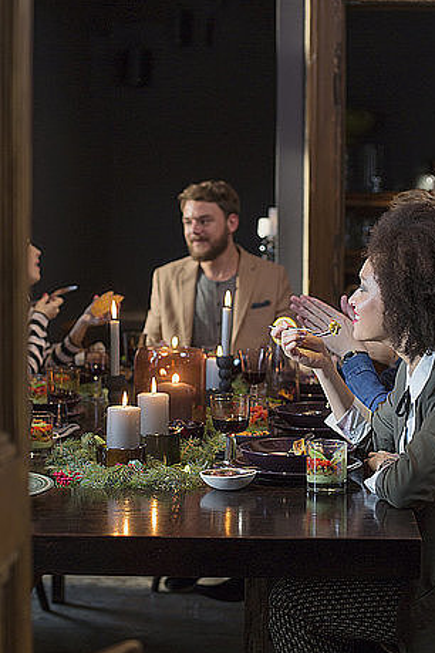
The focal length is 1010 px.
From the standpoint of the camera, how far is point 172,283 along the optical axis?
4343 millimetres

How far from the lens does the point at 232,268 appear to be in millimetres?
4402

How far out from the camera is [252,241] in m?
6.34

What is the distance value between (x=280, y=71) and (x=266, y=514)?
10.0ft

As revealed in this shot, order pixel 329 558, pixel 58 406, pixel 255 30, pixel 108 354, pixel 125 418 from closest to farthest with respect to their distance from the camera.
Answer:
pixel 329 558 → pixel 125 418 → pixel 58 406 → pixel 108 354 → pixel 255 30

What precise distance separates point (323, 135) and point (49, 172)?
7.96 ft

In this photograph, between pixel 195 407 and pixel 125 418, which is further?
pixel 195 407

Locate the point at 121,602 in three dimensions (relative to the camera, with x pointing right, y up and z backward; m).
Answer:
(-0.34, -0.96, -3.56)

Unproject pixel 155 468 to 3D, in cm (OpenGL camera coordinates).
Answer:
(-12, -29, -205)

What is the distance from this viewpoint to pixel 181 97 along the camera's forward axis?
249 inches

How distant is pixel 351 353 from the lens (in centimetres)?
282

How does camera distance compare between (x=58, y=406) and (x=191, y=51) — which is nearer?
(x=58, y=406)

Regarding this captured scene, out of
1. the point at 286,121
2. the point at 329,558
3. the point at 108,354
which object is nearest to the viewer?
the point at 329,558

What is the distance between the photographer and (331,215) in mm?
4444

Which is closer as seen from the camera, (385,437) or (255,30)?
(385,437)

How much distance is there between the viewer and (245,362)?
2910 mm

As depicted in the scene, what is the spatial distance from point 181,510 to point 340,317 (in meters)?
1.20

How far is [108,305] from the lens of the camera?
3.56 metres

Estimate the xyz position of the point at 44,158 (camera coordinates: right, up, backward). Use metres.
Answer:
(-1.08, 1.04, -6.29)

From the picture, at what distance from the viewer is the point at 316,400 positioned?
3.16 metres

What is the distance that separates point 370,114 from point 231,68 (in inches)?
42.7

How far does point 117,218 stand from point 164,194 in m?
0.33

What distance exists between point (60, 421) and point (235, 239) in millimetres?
3779
